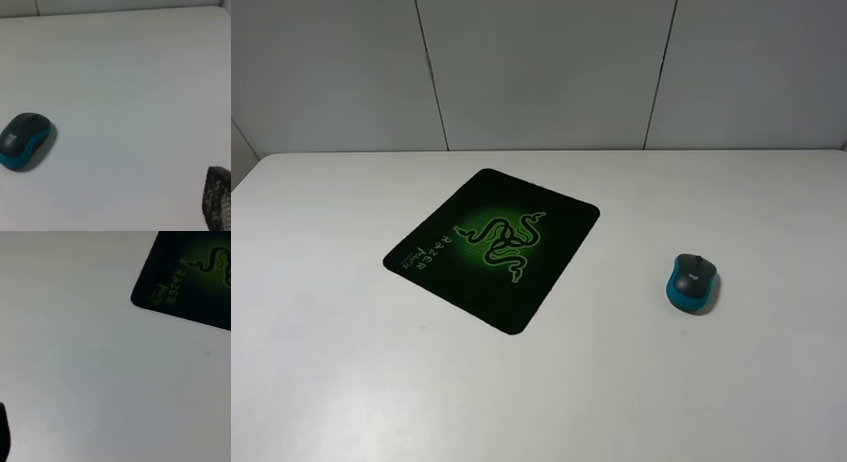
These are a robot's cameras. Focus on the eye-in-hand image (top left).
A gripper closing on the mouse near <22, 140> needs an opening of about 2.1 inches.
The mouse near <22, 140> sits 15.7 inches from the camera.
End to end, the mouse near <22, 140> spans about 3.7 inches.
